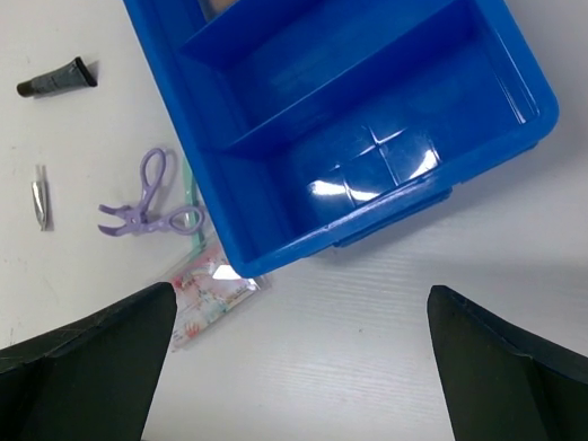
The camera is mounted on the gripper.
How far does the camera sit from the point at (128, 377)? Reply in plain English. Maybe 11cm.
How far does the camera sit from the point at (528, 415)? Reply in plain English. Maybe 8cm.
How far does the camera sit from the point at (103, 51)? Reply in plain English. Maybe 44cm.
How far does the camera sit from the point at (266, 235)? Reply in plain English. Maybe 31cm.
